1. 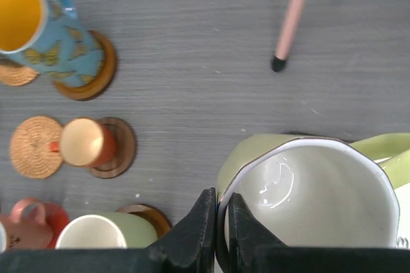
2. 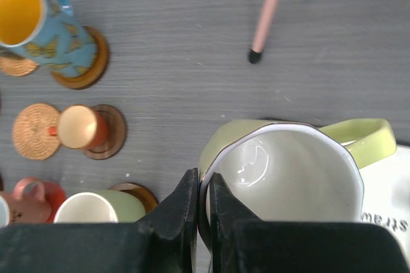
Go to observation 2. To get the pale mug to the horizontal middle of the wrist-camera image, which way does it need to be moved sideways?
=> right
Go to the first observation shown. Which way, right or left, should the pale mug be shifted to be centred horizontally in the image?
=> right
